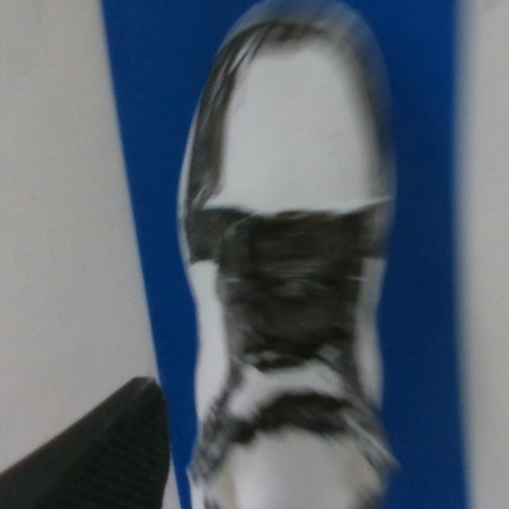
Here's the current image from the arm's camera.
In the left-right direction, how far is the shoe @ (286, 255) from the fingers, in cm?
left 1.7 centimeters

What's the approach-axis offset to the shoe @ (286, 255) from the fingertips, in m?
approx. 0.050 meters

